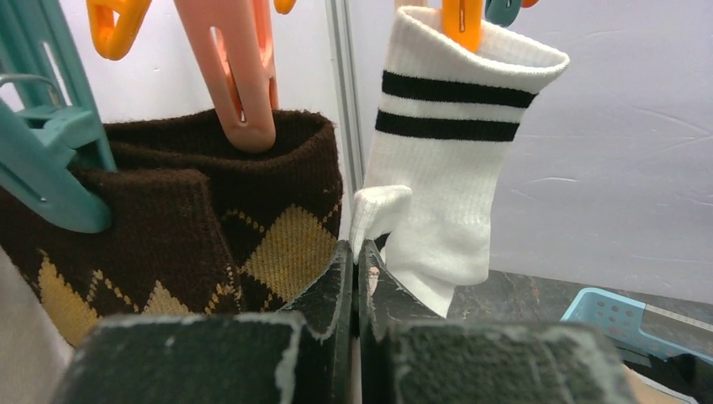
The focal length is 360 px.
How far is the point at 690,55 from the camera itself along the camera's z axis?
460 mm

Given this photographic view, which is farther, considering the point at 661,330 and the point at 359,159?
the point at 359,159

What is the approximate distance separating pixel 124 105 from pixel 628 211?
2.235ft

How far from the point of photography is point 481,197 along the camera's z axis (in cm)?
18.8

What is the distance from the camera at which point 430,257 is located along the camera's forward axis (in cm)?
19.2

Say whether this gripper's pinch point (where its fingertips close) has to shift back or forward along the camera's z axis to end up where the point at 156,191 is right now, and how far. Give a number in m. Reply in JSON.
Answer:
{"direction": "back", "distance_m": 0.034}

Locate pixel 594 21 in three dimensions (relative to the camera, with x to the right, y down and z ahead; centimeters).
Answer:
(31.4, -24.6, 48.6)

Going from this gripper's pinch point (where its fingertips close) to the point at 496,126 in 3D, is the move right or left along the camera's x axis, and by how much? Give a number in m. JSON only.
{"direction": "right", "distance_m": 0.065}

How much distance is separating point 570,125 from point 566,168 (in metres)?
0.068

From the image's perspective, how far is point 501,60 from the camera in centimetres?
15.8

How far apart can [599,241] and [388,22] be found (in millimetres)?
501

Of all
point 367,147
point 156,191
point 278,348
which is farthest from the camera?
point 367,147

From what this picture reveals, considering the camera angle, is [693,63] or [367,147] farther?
[367,147]

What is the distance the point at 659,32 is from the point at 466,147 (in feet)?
1.579

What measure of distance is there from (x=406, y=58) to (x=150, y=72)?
0.308 metres

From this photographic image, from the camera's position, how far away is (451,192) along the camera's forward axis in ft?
0.603

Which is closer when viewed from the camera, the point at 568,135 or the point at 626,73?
the point at 626,73

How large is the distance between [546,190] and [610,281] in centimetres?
19.1

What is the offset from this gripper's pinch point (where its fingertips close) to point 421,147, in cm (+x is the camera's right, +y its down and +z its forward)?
(3.0, -4.5, 2.2)

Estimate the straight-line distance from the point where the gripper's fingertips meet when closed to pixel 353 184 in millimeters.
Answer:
580

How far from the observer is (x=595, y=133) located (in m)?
0.537

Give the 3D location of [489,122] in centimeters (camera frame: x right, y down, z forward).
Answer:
(5.9, -3.7, 16.8)

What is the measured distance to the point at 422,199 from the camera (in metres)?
0.182

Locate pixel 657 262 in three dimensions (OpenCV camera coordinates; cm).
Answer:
(46.7, 9.3, 56.9)

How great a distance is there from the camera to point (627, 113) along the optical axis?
1.676 ft

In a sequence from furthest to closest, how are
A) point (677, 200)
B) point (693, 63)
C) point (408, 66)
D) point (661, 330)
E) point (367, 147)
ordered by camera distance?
point (367, 147), point (677, 200), point (693, 63), point (661, 330), point (408, 66)

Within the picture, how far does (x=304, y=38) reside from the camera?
56.9 cm
